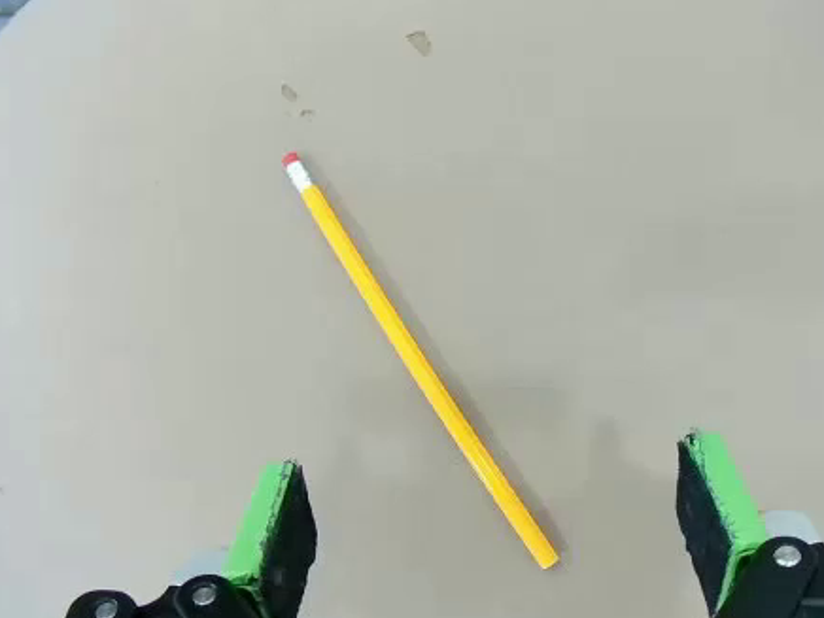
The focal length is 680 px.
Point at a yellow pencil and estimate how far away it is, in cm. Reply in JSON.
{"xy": [384, 314], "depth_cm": 25.0}
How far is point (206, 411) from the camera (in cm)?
26.3
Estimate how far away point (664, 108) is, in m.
0.247
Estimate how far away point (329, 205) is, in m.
0.263
